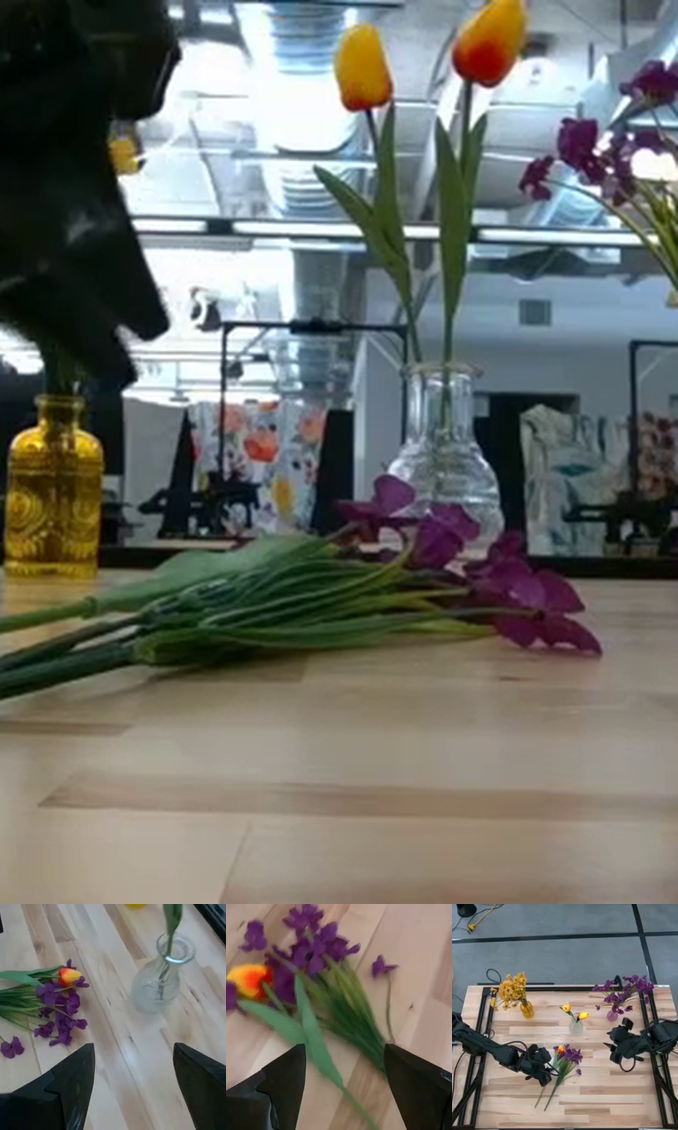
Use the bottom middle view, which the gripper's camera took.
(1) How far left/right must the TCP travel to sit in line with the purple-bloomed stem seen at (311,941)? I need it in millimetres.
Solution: 25 mm left
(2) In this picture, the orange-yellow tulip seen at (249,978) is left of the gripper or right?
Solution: left
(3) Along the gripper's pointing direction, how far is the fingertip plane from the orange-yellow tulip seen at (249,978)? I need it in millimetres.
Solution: 84 mm
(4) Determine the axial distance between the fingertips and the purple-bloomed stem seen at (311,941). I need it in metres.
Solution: 0.111 m
